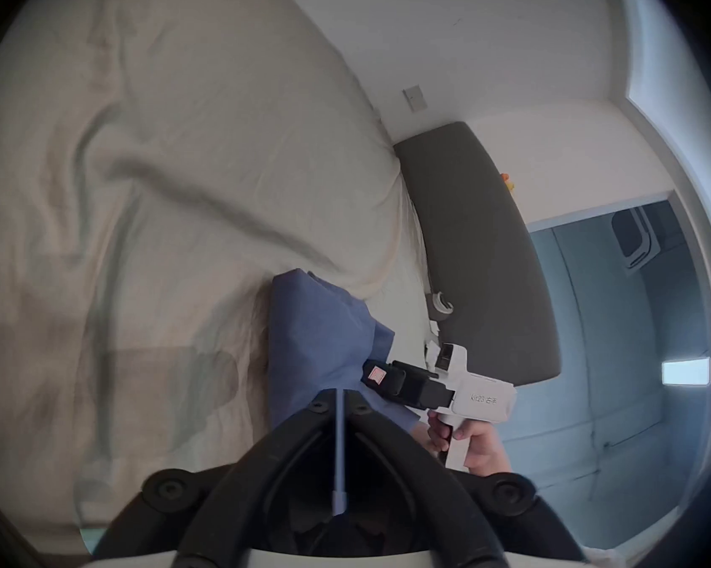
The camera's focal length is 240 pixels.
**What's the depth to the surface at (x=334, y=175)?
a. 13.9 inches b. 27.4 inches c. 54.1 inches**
a.

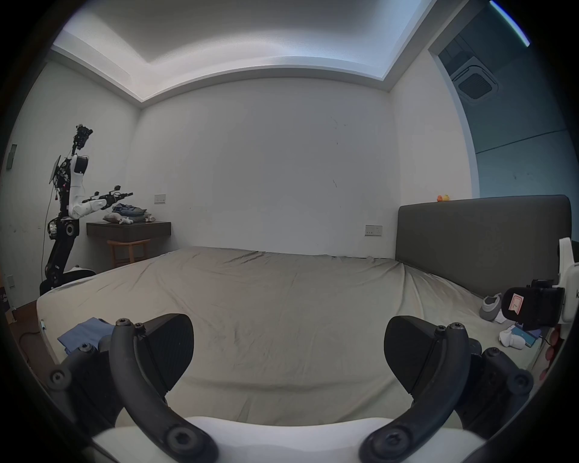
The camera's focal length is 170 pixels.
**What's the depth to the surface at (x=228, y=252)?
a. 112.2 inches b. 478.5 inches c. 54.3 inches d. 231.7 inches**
c.

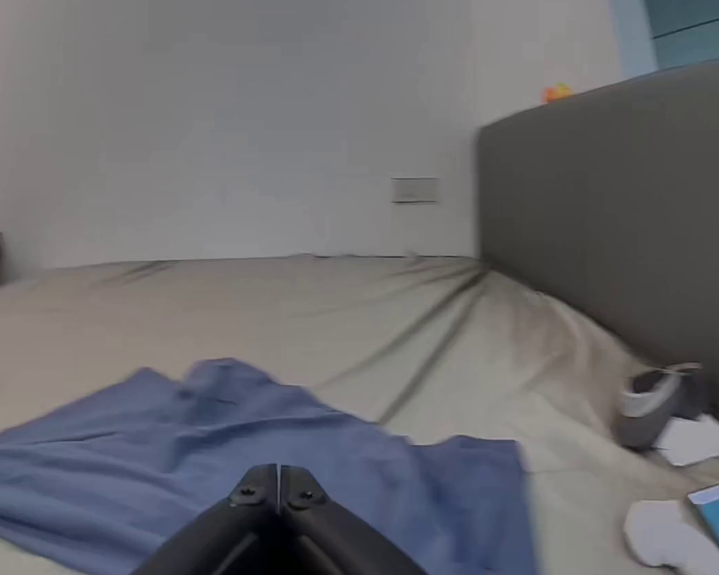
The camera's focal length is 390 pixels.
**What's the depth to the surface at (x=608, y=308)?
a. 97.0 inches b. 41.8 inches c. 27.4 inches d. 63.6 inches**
c.

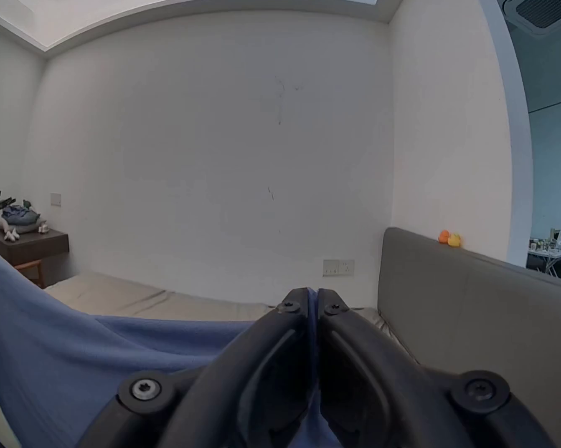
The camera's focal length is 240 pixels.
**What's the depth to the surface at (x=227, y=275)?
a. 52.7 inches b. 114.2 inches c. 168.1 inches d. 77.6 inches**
a.

